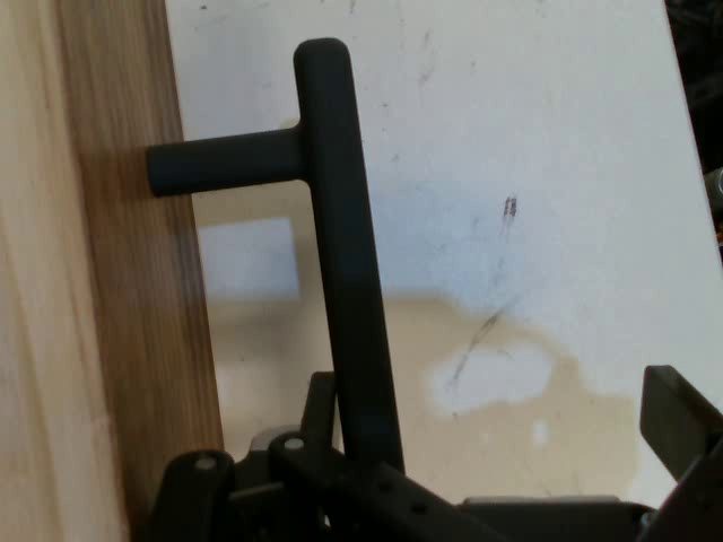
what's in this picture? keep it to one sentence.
a close-up of a black bar handle fixed to a wooden front, with dark gripper parts along the bottom and a scuffed white surface with shadows on it behind.

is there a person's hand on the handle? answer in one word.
no

What depth would a depth sensor at the camera report for the black handle near (345, 260)? No need to be exact. Use a full sentence.
From the viewpoint of this photo, the black handle near (345, 260) is 6 in away.

Say how far the black handle near (345, 260) is from point (607, 139). No need to be exact. Use a full sentence.
The Euclidean distance from the black handle near (345, 260) to point (607, 139) measures 5 in.

Find the real distance, not the image one, between point (407, 507) and point (623, 466). No need to be exact. Tell me briefly.
Point (407, 507) and point (623, 466) sit about 7 in from each other.

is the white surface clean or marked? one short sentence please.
it's marked with dark scuffs and specks.

